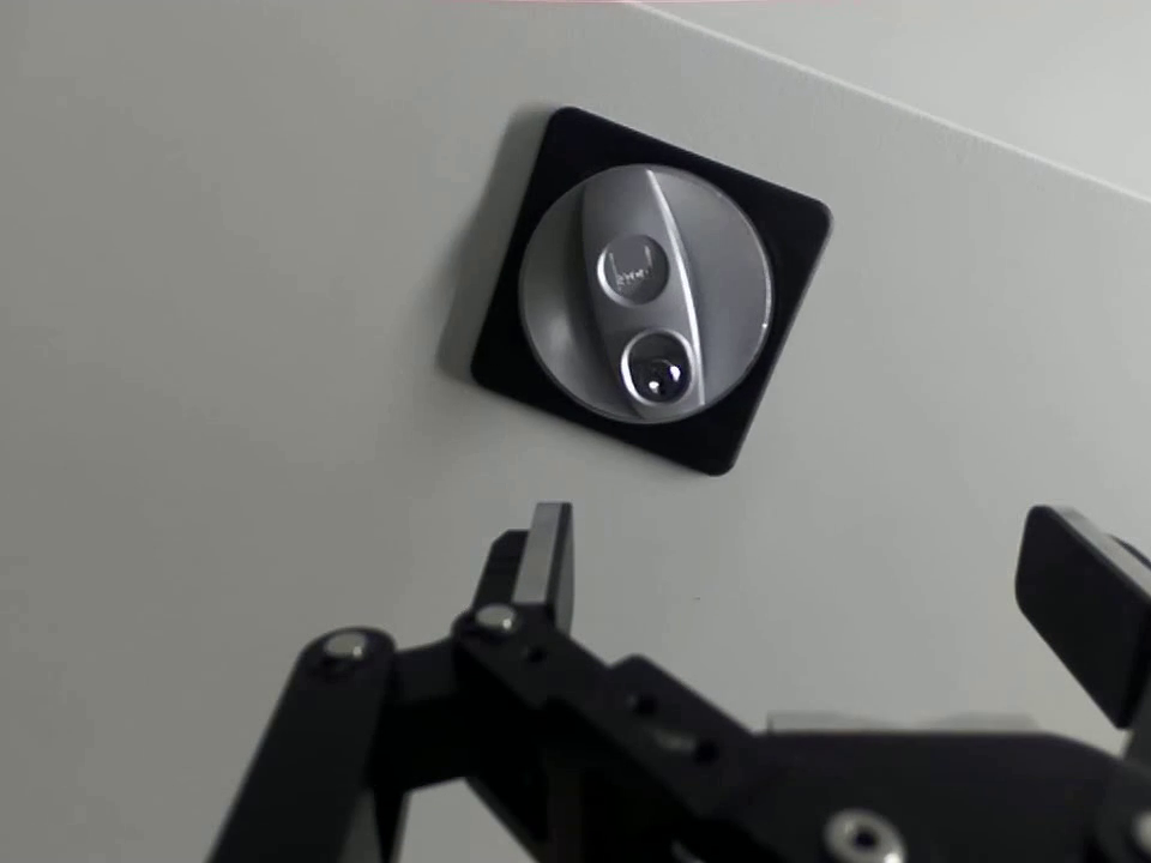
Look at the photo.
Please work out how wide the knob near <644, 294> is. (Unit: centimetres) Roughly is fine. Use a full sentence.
The width of the knob near <644, 294> is 8 cm.
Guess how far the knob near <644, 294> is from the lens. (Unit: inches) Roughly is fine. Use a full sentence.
From the lens, the knob near <644, 294> is about 10 in away.
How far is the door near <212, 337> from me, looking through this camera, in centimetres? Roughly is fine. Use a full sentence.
In camera coordinates, the door near <212, 337> has a depth of 28 cm.
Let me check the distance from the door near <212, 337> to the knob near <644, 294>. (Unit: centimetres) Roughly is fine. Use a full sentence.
Between the door near <212, 337> and the knob near <644, 294>, the distance is 15 cm.
